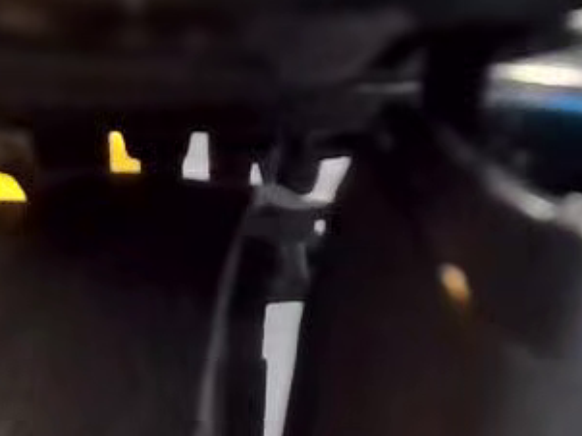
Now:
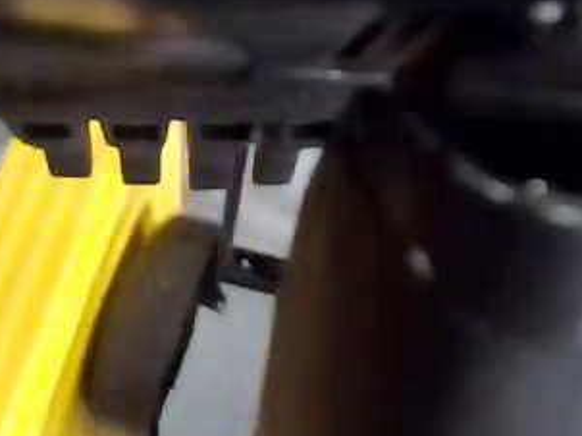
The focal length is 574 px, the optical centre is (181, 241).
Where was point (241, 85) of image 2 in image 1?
on the gripper
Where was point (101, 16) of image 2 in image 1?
moved
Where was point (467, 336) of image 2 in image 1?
on the gripper
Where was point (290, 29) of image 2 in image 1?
on the gripper
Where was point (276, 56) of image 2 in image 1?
on the gripper
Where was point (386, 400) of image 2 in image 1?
on the gripper
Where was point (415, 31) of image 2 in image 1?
on the gripper
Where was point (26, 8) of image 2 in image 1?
moved
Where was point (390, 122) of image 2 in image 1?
on the gripper
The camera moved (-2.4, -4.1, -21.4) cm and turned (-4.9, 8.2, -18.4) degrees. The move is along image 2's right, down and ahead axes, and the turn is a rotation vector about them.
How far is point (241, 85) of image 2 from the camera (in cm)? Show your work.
Match in image 1: it moves with the camera, so can't triangulate
Estimated depth ≈ 6.2 cm
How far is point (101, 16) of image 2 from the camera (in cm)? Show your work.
Match in image 1: it moved, so can't triangulate
Estimated depth ≈ 4.8 cm
